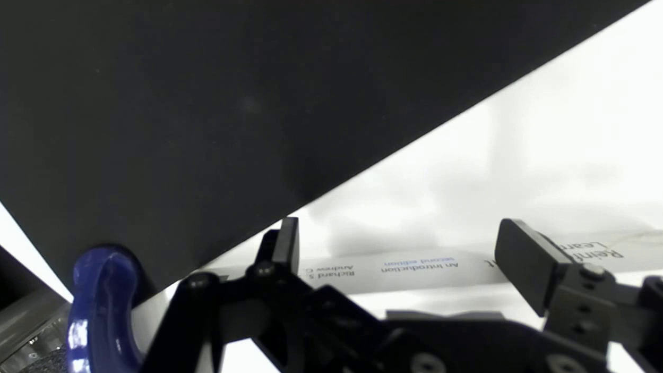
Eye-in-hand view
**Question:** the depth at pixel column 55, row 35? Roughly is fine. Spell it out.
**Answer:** Sixteen centimetres.

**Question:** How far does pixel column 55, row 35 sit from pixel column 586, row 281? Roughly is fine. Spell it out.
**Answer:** Twenty-two centimetres.

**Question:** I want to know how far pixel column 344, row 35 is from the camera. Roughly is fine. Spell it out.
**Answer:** Sixteen centimetres.

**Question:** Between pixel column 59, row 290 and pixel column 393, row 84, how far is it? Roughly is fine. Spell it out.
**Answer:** Nineteen centimetres.

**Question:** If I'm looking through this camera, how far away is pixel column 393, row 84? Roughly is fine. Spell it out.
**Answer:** Seventeen centimetres.

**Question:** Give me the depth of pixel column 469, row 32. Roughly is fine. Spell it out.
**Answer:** Seventeen centimetres.

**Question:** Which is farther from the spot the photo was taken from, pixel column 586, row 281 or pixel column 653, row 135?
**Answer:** Pixel column 653, row 135.

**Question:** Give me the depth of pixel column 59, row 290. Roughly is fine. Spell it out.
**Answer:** Eighteen centimetres.

